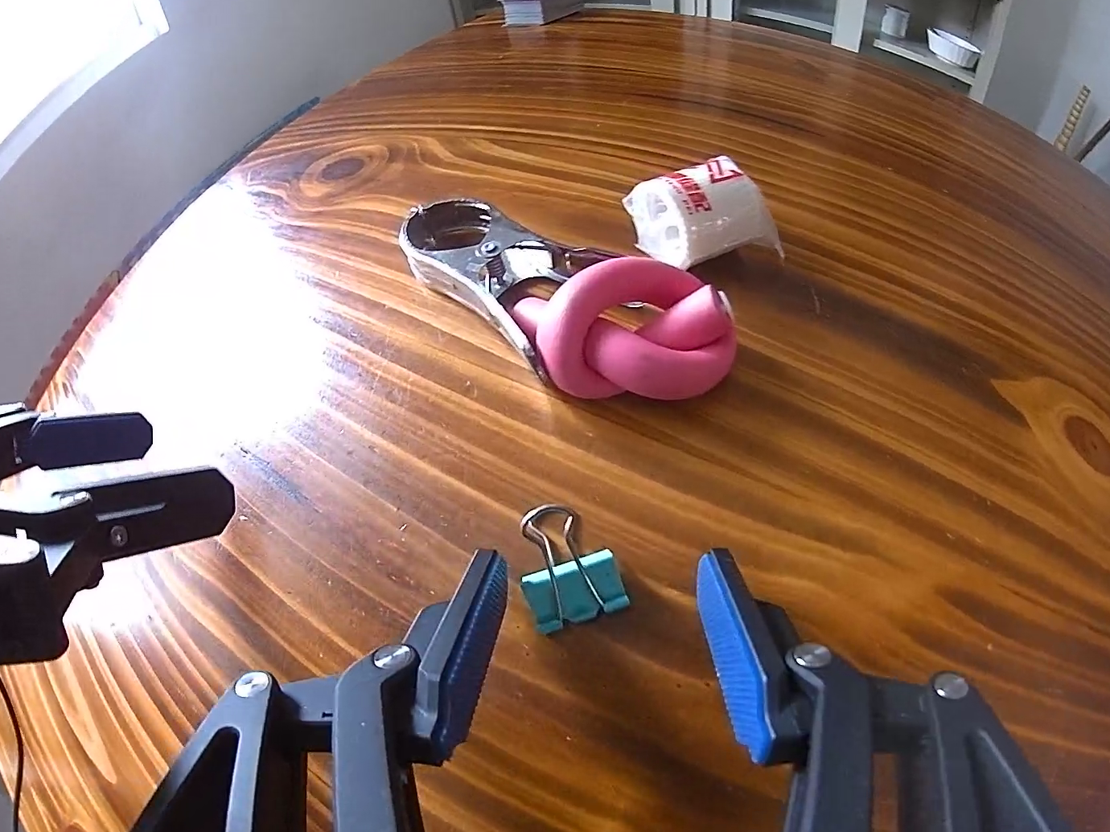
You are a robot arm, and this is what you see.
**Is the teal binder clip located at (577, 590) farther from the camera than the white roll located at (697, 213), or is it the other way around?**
The white roll

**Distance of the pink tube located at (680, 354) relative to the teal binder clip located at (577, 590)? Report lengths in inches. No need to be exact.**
3 in

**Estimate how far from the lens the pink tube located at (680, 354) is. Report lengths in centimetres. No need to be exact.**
14 cm

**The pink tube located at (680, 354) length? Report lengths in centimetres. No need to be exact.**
7 cm

